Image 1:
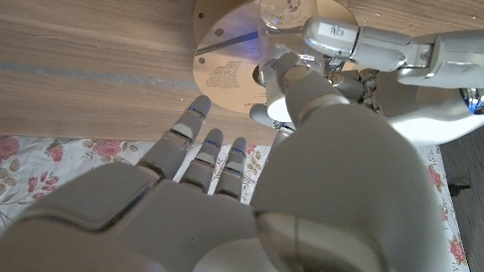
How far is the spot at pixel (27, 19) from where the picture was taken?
10.3 inches
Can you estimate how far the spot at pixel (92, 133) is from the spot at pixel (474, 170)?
87.0 inches
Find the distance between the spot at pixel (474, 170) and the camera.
58.9 inches
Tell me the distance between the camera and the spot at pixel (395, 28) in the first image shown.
12.3 inches
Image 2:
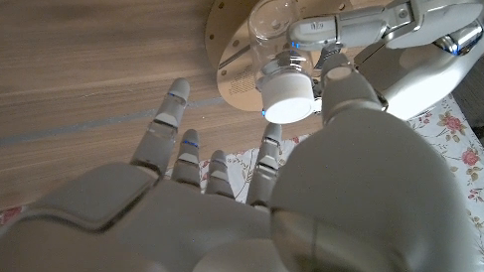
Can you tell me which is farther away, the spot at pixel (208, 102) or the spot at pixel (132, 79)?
The spot at pixel (208, 102)
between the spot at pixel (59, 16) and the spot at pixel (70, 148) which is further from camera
The spot at pixel (70, 148)
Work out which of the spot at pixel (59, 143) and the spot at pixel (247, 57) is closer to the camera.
The spot at pixel (247, 57)
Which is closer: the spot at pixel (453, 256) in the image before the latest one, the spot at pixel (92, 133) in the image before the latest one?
The spot at pixel (92, 133) in the image before the latest one
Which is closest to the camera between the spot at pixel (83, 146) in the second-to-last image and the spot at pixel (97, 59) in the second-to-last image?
The spot at pixel (97, 59) in the second-to-last image
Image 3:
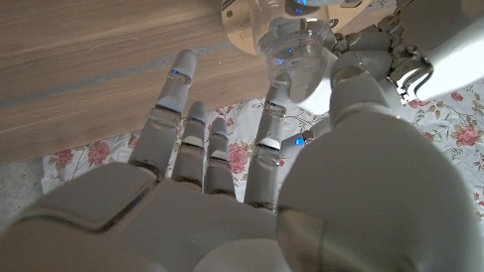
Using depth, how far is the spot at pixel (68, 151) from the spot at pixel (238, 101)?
18.7 inches
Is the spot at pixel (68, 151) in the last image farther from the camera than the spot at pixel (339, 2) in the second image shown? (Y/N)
Y
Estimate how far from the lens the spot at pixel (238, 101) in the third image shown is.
24.4 inches
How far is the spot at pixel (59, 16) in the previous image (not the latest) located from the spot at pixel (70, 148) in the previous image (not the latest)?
10.0 inches
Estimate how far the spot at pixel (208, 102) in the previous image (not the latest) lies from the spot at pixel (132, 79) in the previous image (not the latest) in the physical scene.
5.5 inches
